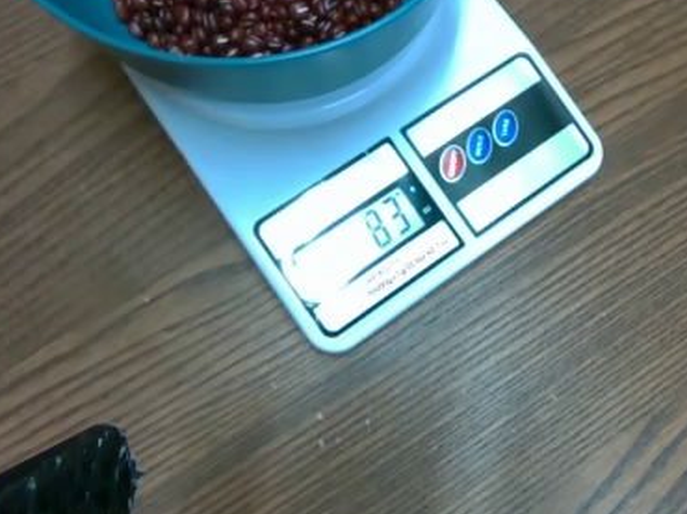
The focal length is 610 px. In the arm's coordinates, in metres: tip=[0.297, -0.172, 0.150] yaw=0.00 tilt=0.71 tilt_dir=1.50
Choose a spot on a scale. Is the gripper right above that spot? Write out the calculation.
Scale: at (374, 180)
Where the gripper would land: (400, 427)
Gap right in the image ≈ -0.014 m
Gap up in the image ≈ 0.099 m
Image right, in the arm's axes = (cos(yaw), sin(yaw)) = (cos(0.00), sin(0.00)) = (1.000, 0.000)
Image up, in the arm's axes = (-sin(yaw), cos(yaw)) = (0.000, 1.000)
Move = gap right · image right + gap up · image up = -0.014 · (1.000, 0.000) + 0.099 · (0.000, 1.000) = (-0.014, 0.099) m
New position = tip + move = (0.297, -0.172) + (-0.014, 0.099) = (0.283, -0.073) m
Length of the move = √((-0.014)² + 0.099²) = 0.100 m
Lined up (within 0.02 m)? 0.100 ≥ 0.02, so no
